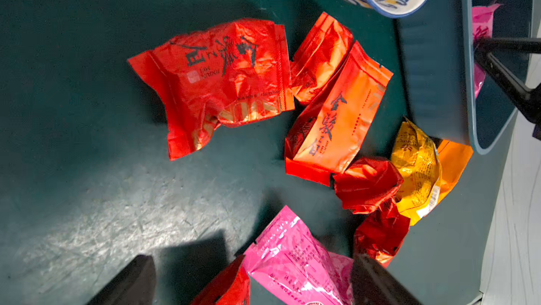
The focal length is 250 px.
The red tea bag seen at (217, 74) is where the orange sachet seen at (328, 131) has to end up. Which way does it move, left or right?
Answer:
left
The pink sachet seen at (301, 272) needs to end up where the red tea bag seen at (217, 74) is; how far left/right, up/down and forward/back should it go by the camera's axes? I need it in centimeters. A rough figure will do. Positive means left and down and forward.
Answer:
(+5, -13, -6)
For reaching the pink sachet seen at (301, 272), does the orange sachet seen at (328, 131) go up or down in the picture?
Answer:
down
